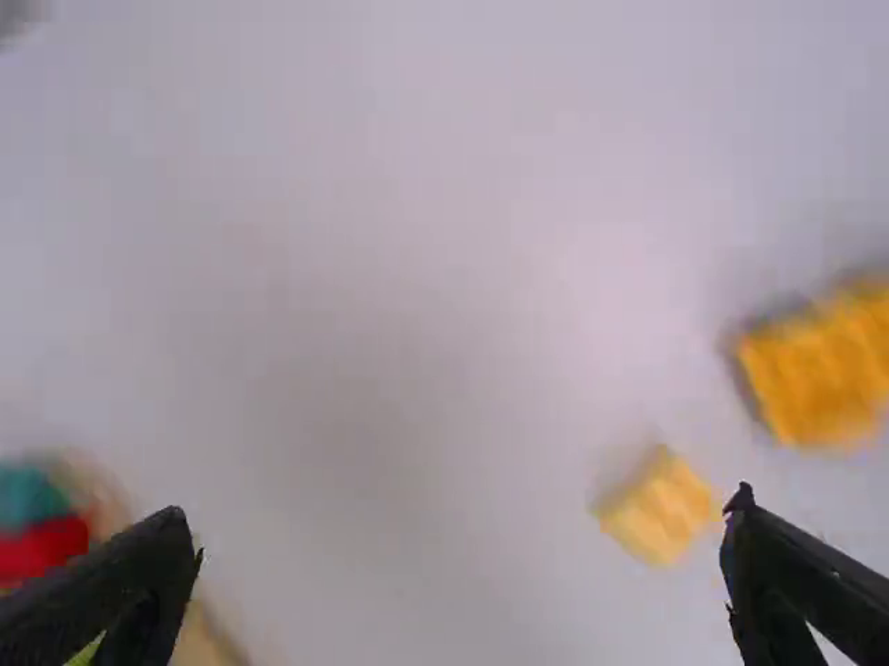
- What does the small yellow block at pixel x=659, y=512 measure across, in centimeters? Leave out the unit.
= 5
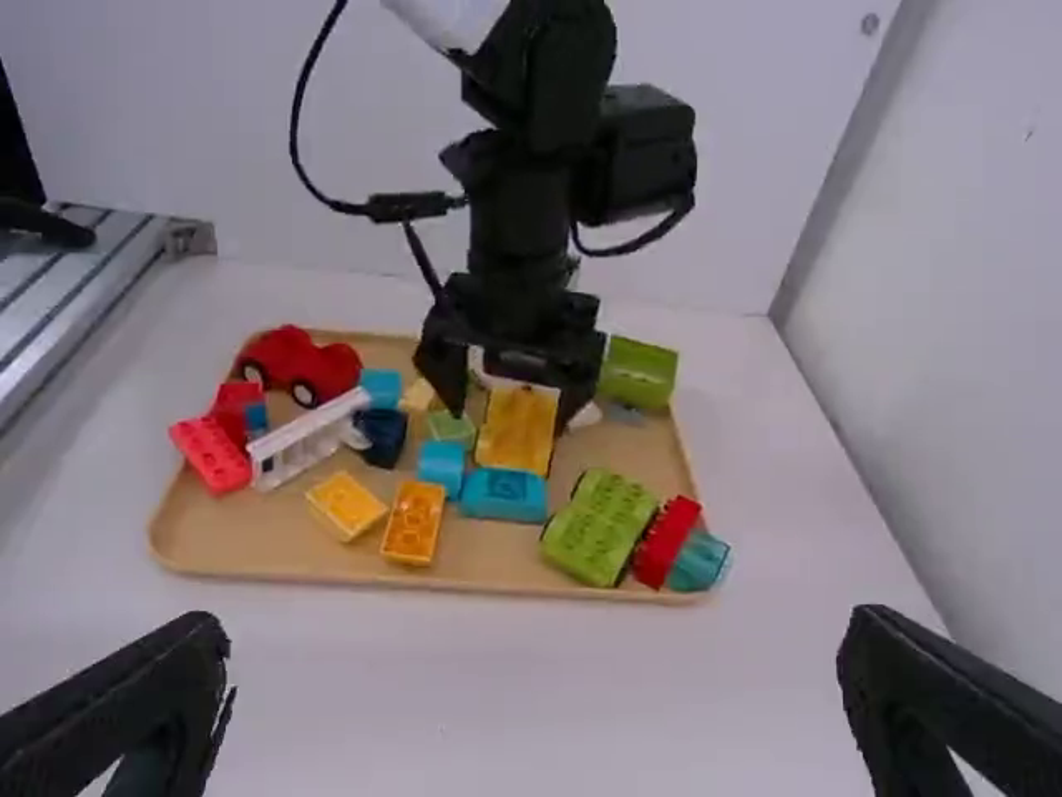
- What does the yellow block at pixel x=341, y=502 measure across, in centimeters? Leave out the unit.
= 3
